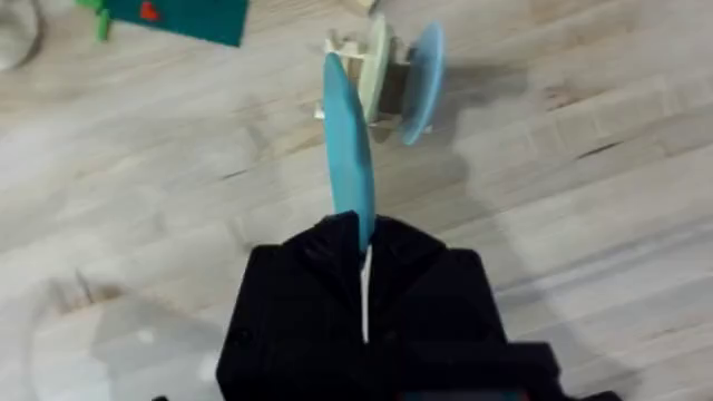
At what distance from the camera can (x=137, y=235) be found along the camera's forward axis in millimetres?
470

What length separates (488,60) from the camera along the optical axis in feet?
1.45

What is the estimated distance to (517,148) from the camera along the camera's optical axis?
451mm

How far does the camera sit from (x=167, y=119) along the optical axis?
456 millimetres

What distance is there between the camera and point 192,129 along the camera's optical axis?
0.46 meters

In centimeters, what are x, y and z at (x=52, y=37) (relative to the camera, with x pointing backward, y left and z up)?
(-45.0, 34.1, 17.5)

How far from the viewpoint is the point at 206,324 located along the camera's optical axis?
1.574 feet

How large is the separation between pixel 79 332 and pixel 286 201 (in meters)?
0.30

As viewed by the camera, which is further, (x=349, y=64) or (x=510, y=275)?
(x=510, y=275)

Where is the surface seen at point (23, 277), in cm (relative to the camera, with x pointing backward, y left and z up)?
(-47.9, 39.7, -9.8)

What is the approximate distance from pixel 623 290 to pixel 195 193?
50.0cm

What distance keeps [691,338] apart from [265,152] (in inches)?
20.95

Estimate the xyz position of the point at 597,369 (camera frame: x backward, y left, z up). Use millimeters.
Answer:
(-475, -276, -204)

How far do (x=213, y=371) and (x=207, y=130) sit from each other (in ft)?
0.93

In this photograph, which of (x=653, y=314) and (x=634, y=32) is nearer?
(x=634, y=32)

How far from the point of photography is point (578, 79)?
17.41 inches

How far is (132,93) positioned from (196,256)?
0.648 feet

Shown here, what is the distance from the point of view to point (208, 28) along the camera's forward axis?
444mm

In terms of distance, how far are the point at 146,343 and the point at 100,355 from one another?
0.192ft

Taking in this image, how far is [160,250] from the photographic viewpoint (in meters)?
0.47
